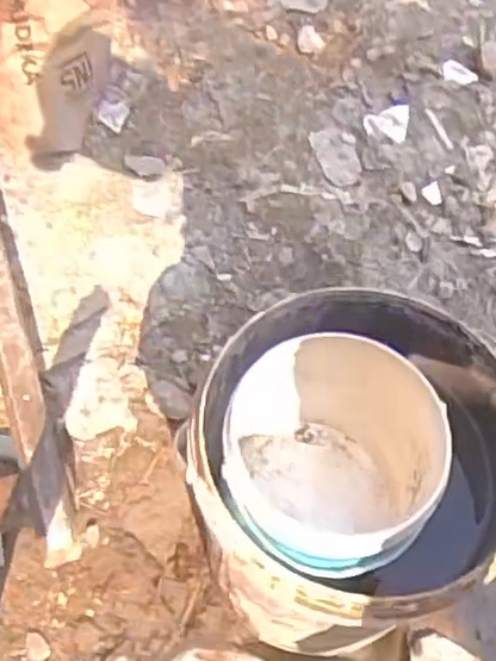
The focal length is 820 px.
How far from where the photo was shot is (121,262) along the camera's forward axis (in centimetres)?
122.7

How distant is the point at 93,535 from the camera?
1018 millimetres

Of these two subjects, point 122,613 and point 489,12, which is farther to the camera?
point 489,12

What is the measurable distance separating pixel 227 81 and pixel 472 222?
49.2cm

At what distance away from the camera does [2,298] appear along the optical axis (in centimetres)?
96.9

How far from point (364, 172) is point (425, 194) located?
10.8 centimetres

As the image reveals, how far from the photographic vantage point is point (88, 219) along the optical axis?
1.273 metres

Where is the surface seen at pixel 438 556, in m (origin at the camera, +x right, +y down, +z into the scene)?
(0.180, 0.215, 0.769)

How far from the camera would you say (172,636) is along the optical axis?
37.83 inches

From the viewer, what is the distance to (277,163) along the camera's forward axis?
134.5 cm

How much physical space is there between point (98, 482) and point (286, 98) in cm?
75.0

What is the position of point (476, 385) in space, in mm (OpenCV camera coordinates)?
(226, 55, 809)

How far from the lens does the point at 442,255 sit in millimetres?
1275

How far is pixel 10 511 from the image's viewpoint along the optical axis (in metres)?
0.883

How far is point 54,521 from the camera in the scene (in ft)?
2.743

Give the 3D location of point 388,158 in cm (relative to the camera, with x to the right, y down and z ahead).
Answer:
(23.4, -28.5, 136.9)

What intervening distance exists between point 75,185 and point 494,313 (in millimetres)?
685

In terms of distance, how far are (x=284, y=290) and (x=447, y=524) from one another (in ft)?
1.746

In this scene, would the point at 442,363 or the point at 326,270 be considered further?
the point at 326,270

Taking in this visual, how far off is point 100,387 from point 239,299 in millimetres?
249

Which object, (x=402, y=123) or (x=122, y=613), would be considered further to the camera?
(x=402, y=123)

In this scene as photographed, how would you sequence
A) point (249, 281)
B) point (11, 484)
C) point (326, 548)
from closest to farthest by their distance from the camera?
point (326, 548) → point (11, 484) → point (249, 281)

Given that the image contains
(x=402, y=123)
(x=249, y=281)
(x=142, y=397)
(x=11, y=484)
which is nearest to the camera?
(x=11, y=484)
